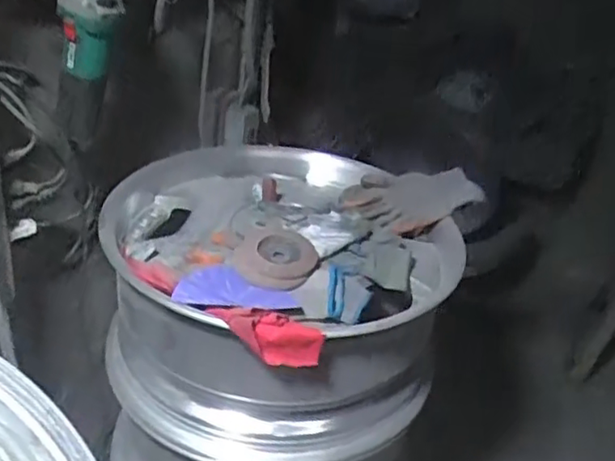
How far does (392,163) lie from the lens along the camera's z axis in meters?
1.57

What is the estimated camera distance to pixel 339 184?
982 millimetres

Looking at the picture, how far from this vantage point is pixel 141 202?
3.089ft

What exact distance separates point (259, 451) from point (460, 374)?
43.93 inches

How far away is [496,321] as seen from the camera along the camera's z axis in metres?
1.76

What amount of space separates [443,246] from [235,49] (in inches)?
20.29

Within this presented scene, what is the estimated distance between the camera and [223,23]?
1.05 meters

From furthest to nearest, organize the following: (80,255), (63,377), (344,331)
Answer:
1. (63,377)
2. (80,255)
3. (344,331)

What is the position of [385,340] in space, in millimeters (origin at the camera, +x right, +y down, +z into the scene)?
(90, 127, 728)

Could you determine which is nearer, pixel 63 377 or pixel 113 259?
pixel 113 259

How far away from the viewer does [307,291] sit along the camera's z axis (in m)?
0.74

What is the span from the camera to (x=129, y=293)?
778 mm

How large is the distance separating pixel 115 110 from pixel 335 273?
647mm

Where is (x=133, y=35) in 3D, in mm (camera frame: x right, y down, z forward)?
(-285, -319, 1028)

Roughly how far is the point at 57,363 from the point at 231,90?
575mm

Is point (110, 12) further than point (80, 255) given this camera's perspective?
No

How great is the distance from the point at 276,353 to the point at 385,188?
13.67 inches

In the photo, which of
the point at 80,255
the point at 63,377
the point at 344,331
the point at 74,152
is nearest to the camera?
the point at 344,331

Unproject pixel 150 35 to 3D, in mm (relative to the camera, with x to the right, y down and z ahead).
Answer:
(-251, -311, 1003)

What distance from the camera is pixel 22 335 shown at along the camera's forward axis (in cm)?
108.5

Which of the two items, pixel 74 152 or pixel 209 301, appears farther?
pixel 74 152

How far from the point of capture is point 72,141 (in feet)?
2.98

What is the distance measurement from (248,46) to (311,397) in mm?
660
